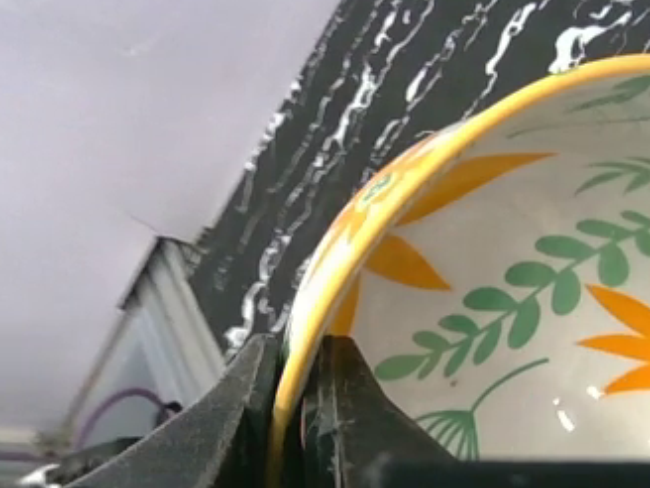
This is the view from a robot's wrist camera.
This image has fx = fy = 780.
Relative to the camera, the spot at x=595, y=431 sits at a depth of 178 millimeters.
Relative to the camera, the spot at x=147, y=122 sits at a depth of 728 millimeters.
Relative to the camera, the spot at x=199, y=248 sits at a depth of 757 millimeters.
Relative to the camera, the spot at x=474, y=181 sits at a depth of 164 millimeters.
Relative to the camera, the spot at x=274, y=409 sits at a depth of 115 millimeters.
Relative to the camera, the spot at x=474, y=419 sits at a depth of 181 millimeters.
